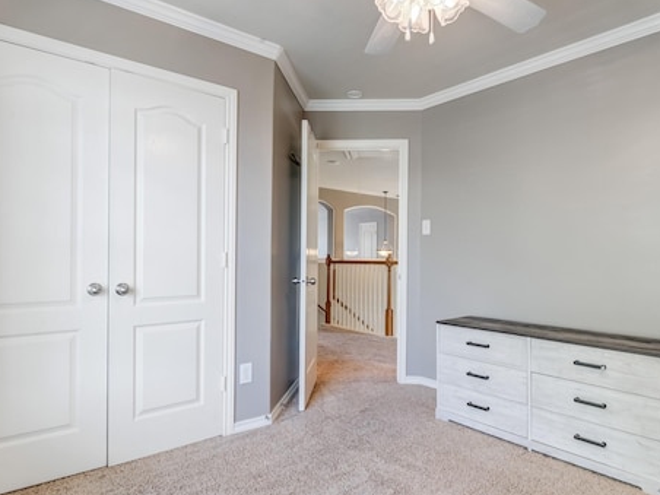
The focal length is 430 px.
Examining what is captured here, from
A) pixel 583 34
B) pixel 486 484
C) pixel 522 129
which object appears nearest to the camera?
pixel 486 484

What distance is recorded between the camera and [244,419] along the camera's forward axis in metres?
2.68

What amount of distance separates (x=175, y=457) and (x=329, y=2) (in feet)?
8.27

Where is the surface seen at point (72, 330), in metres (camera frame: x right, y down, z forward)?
(-1.23, 0.40, 2.18)

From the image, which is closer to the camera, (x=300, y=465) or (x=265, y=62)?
(x=300, y=465)

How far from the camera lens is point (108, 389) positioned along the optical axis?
7.45 ft

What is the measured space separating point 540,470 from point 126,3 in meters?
3.17

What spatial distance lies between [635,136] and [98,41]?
290 centimetres

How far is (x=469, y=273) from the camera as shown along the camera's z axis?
3202 mm

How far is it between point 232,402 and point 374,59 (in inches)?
92.9

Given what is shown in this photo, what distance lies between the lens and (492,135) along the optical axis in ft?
10.1

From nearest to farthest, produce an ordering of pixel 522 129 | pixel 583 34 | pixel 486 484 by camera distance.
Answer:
1. pixel 486 484
2. pixel 583 34
3. pixel 522 129

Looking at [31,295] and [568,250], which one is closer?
[31,295]

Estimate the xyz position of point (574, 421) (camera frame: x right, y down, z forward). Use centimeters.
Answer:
(127, 90, 211)

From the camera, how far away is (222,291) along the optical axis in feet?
8.54

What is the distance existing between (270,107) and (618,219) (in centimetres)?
222

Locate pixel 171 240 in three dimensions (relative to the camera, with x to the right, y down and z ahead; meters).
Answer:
(-0.86, -0.04, 2.44)

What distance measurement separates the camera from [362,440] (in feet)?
8.17

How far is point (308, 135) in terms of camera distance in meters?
3.10

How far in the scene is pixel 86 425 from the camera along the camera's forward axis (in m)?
2.21

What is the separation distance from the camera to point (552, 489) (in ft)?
6.22

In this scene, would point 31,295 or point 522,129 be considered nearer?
point 31,295

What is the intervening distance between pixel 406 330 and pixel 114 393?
7.26 feet
